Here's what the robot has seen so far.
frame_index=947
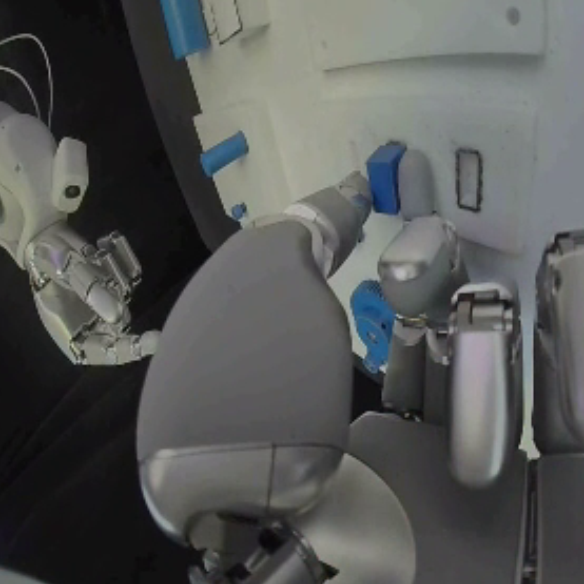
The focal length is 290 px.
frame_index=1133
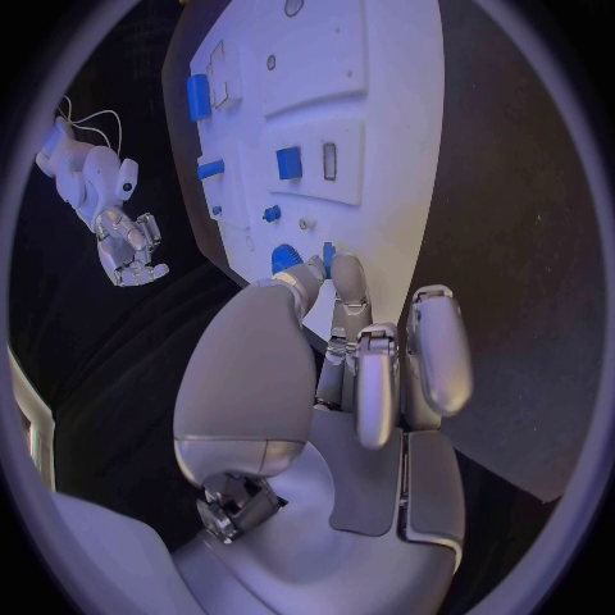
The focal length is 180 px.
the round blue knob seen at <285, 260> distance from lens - 0.25 m
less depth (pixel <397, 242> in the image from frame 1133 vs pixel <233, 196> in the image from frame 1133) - pixel <397, 242> in the image from frame 1133
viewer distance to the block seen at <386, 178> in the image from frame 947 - 0.12 m
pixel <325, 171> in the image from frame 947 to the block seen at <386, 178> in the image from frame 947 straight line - 0.07 m
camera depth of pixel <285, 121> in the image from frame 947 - 0.19 m
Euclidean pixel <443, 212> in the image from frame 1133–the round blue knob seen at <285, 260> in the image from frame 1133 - 0.20 m
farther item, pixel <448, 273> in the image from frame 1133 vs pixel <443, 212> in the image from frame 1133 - pixel <448, 273> in the image from frame 1133
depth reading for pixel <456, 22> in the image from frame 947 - 0.07 m
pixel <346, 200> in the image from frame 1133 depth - 0.15 m
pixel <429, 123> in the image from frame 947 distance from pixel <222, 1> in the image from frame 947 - 0.14 m
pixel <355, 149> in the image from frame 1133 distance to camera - 0.11 m
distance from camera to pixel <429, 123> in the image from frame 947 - 0.11 m
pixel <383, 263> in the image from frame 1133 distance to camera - 0.16 m
